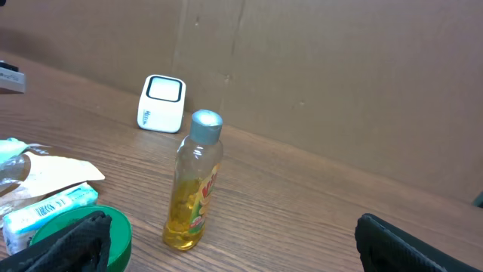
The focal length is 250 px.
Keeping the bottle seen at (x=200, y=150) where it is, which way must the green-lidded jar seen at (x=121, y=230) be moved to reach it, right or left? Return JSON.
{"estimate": "right"}
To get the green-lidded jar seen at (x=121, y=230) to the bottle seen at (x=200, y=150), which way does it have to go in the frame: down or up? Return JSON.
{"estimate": "up"}
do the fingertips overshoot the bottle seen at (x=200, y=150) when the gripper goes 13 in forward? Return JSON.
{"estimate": true}
